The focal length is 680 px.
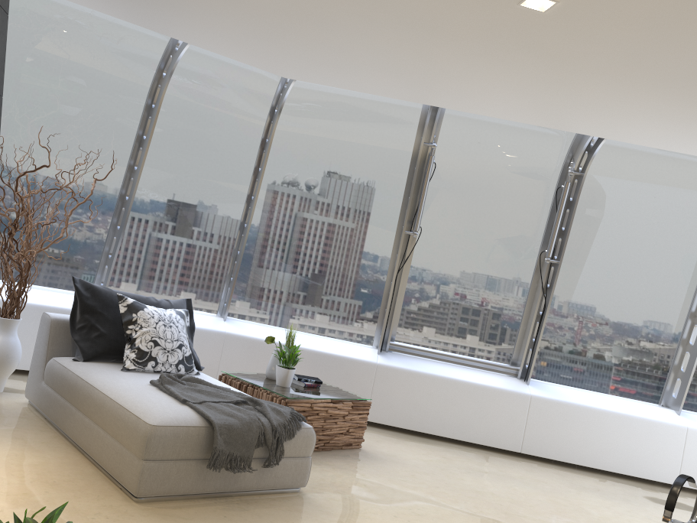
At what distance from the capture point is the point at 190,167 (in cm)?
659

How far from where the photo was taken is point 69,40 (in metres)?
5.71

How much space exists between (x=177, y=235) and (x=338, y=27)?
3.27m

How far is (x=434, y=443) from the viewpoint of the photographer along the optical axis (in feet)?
21.5

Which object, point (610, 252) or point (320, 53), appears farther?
point (610, 252)

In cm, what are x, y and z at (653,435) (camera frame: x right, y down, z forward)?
(297, 169, 662)

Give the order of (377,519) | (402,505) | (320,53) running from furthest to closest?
(320,53) → (402,505) → (377,519)

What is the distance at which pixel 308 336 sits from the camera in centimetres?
703

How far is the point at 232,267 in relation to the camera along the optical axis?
23.4 ft

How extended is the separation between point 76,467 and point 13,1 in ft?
12.3

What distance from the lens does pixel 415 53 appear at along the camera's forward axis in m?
4.40

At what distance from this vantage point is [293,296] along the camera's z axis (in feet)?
23.6

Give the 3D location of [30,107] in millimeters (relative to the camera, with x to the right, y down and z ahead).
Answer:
(-2739, -1325, 5819)

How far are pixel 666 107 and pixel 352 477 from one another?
10.9 feet

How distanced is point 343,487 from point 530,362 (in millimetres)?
3004

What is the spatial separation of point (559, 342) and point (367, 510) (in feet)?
11.9

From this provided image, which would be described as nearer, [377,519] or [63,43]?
[377,519]

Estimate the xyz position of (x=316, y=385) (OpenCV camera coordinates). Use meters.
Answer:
(-0.28, 1.05, 5.77)

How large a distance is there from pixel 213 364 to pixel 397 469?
7.58 feet

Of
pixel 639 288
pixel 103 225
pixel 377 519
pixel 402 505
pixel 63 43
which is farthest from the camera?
pixel 639 288

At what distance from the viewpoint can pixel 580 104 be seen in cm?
475

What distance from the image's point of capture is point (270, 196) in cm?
696

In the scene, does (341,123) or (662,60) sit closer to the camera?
(662,60)
